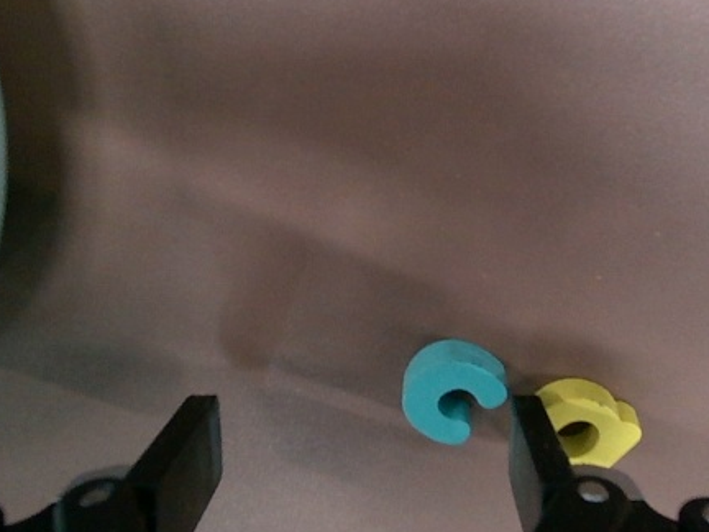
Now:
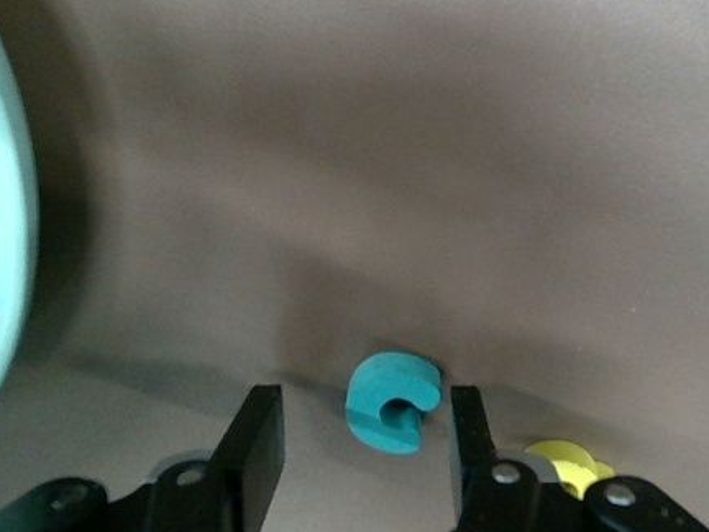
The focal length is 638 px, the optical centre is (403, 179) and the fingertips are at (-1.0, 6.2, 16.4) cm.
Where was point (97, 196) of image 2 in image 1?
[72, 176]
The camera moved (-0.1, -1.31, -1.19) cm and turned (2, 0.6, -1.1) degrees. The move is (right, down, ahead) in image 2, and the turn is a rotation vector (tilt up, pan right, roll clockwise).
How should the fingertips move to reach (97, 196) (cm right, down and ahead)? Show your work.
Match in image 1: (72, 176)
Lens distortion: small
With the camera's turn undone = (72, 176) rotated by (-2, -0.6, 1.1) degrees = (63, 192)
Shift in x = 63 - 97 = -34 px
Pixels from centre = 63 - 403 = -340 px
Depth = (focal length · move right - pixels from centre · move ahead) / shift = (638 · (-0.1) - (-340) · (-1.19)) / (-34) = (-63.8 - 404.6) / (-34) = -468.4 / (-34) = 13.8 cm
Right of the camera = (x - centre x) · depth / focal length = (97 - 403) · 13.8 / 638 = -6.6 cm
Down from the camera = (y - centre y) · depth / focal length = (196 - 179) · 13.8 / 638 = 0.4 cm
From the fingertips = (right, down, depth) - fingertips = (-6.6, 0.4, 13.8) - (-1.0, 6.2, 16.4) = (-5.6, -5.8, -2.6) cm
Between the fingers? no
